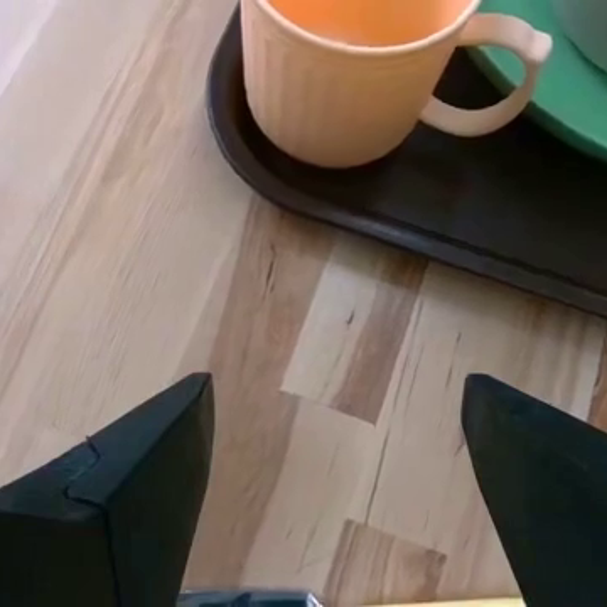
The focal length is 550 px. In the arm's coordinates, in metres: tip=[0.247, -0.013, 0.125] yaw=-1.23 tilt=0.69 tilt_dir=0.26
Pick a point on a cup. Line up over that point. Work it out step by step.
Cup: pixel (348, 58)
Where the gripper would land: (302, 455)
Gap right in the picture: about 0.008 m
Gap up in the picture: about 0.118 m
Picture right, in the arm's axes = (cos(yaw), sin(yaw)) = (cos(-1.23), sin(-1.23)) = (0.334, -0.942)
Picture up, in the arm's axes = (-sin(yaw), cos(yaw)) = (0.942, 0.334)
Move = gap right * picture right + gap up * picture up = 0.008 * (0.334, -0.942) + 0.118 * (0.942, 0.334) = (0.114, 0.032) m
Target = tip + move = (0.247, -0.013) + (0.114, 0.032) = (0.361, 0.019) m
Distance to move = sqrt(0.114^2 + 0.032^2) = 0.118 m
Lined up already (within 0.02 m)? 0.118 >= 0.02, so no
